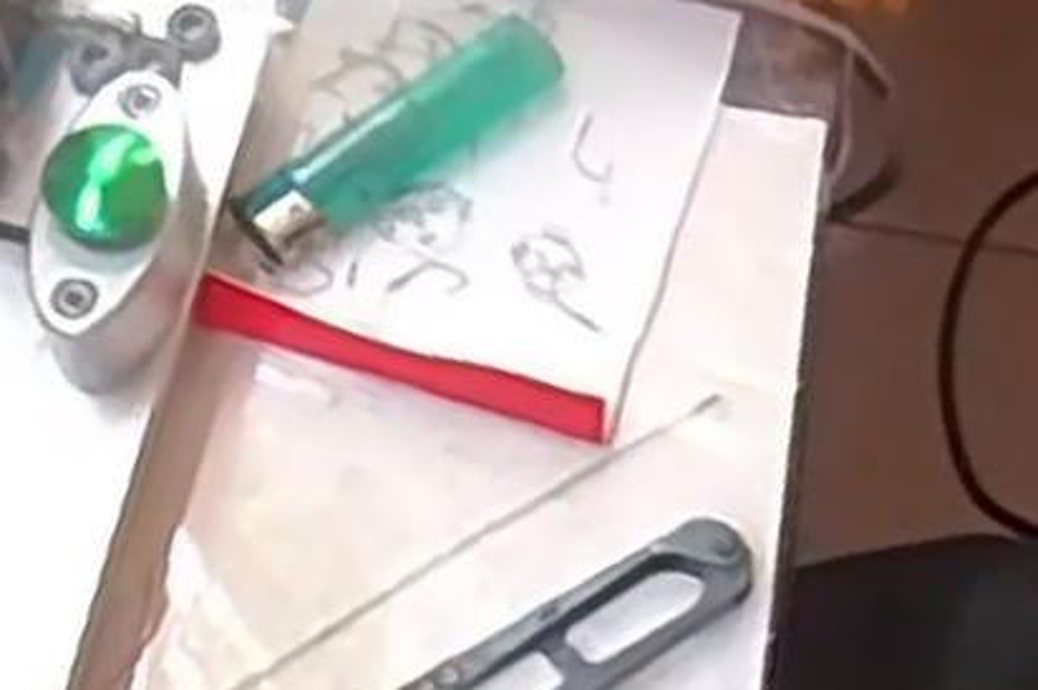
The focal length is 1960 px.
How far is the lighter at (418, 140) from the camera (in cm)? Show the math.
Opposite edges: (252, 245), (551, 41)
Real size: about 8.0 cm
Size in pixels = sqrt((551 - 252)^2 + (245 - 41)^2) = 362 px
Depth = focal length * real size / size in pixels = 1960 * 8.0 / 362 = 43.3 cm
